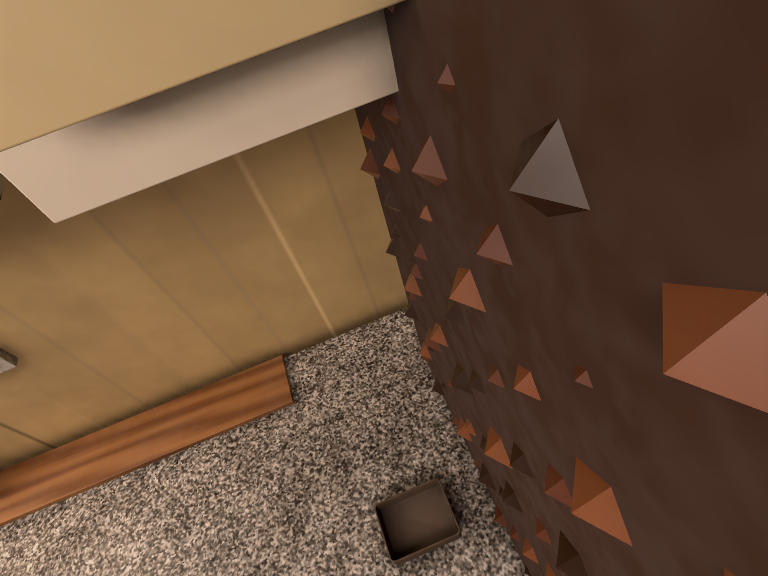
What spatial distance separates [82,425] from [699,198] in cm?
130.4

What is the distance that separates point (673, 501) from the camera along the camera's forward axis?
179 mm

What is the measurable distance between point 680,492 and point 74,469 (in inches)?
48.48

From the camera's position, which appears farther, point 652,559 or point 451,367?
point 451,367

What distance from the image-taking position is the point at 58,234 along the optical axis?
28.90 inches

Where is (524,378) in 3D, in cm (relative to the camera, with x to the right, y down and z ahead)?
(9.1, 5.8, 30.0)

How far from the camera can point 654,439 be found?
17.5 centimetres

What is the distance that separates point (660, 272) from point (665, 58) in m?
0.058

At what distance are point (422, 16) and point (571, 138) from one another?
128mm

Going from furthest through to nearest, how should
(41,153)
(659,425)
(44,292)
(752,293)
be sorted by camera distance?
(44,292) → (41,153) → (659,425) → (752,293)

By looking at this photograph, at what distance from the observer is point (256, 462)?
0.982 metres

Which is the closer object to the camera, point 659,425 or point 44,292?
point 659,425

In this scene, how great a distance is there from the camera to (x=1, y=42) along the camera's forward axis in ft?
0.642

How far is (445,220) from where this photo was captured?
0.355m

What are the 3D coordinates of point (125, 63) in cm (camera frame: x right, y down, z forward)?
(-12.0, -10.4, 21.6)

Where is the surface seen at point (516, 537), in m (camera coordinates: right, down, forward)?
(0.197, 0.370, 0.689)

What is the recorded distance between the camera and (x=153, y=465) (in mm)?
1026

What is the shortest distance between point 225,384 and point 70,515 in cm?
40.7

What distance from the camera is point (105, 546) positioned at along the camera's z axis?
939mm

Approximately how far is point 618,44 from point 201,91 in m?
0.256

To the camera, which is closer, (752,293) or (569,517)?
(752,293)

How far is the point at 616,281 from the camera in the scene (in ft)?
0.515

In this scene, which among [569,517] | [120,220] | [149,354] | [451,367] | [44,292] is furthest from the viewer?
[149,354]
